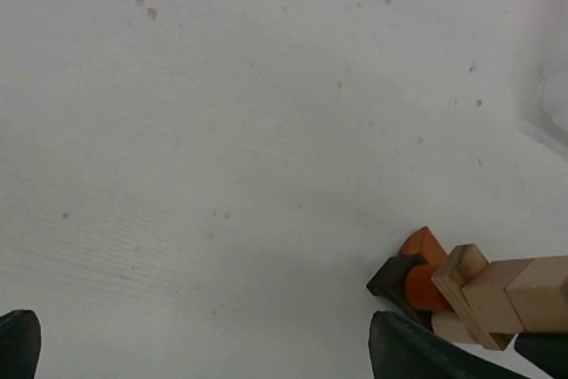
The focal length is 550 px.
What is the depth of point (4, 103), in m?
0.291
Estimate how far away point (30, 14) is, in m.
0.299
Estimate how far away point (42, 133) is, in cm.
29.7
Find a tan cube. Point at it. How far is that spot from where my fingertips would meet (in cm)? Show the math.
Where the fingertips would meet: at (198, 348), depth ≈ 14.8 cm
Tan cube: at (560, 295), depth ≈ 26.2 cm
Ahead = object depth − fingertip depth = 26.2 − 14.8 = 11.4 cm
Right of the fingertips ≈ 16.8 cm
Down from the fingertips ≈ -0.6 cm
Distance = √(ahead² + right² + down²) = √(11.4² + 16.8² + (-0.6)²) = 20.3 cm
